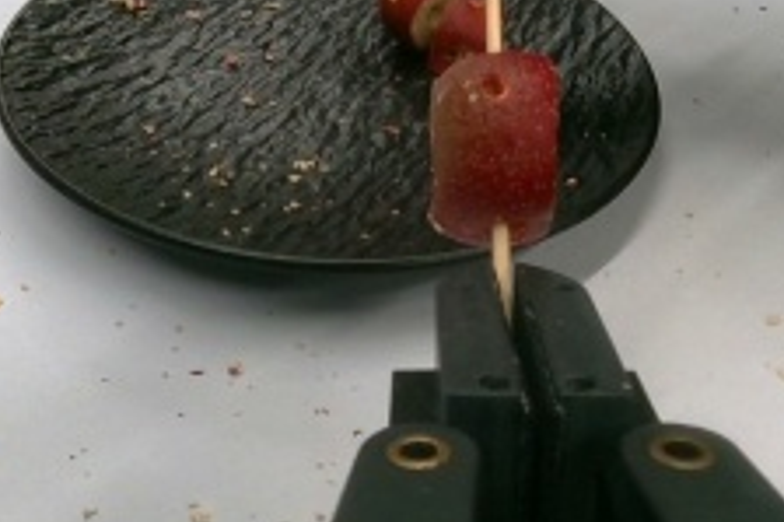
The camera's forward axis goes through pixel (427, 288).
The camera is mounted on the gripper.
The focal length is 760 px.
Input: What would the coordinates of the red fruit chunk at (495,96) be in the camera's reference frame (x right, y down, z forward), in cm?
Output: (0.9, -2.4, 9.7)
